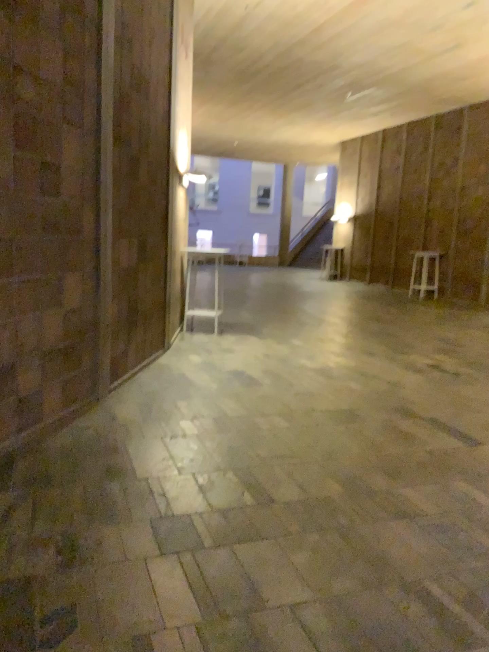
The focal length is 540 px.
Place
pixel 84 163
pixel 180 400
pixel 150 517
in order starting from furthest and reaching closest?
pixel 180 400 → pixel 84 163 → pixel 150 517

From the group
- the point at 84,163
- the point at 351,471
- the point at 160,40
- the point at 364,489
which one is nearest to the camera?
the point at 364,489

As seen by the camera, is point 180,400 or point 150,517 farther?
point 180,400

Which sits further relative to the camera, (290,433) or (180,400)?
(180,400)

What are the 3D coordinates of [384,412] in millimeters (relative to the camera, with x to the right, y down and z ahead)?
(1168, 777, 4492)

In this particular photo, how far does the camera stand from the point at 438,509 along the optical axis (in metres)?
2.94

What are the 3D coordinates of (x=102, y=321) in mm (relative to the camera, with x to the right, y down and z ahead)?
(-1148, 17, 4395)

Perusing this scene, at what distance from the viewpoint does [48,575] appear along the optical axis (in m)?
2.20

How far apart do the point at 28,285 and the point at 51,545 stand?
5.50 feet

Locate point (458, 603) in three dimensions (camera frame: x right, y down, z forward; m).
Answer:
(0.87, 1.15, 2.19)

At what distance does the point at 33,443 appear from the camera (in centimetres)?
355

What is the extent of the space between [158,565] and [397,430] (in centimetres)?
239

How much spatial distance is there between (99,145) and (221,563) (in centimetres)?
314

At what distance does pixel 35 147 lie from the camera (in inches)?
134

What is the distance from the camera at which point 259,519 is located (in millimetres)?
2738

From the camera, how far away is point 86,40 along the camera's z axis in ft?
12.6

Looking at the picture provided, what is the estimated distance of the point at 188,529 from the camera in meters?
2.62

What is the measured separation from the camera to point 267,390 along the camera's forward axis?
4.84 meters

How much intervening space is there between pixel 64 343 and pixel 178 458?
121 centimetres

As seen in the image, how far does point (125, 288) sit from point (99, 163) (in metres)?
1.12

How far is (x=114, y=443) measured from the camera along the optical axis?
3611mm

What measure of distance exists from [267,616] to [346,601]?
350 millimetres
